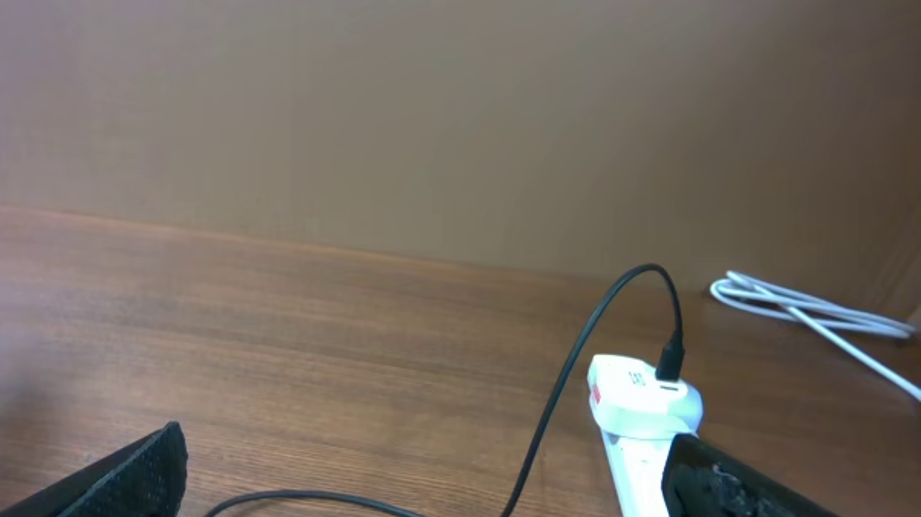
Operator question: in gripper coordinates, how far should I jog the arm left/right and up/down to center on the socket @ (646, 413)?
Right: 143 mm and down: 148 mm

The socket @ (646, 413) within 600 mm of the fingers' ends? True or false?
True

